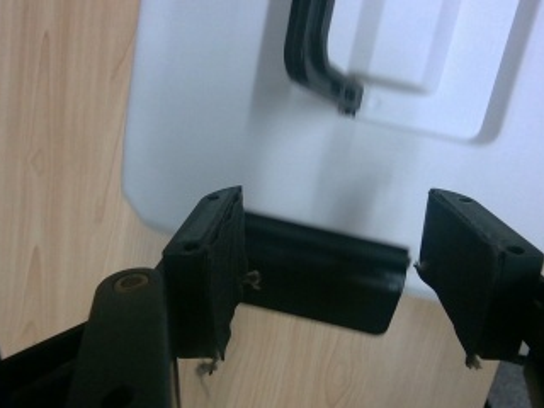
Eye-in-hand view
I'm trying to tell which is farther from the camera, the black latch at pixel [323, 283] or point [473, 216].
the black latch at pixel [323, 283]
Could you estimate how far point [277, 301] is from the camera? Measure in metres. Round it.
0.15 metres
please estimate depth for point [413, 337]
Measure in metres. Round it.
0.29 metres
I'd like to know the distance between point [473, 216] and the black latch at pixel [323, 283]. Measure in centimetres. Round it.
7 centimetres
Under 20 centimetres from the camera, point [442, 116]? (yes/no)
yes
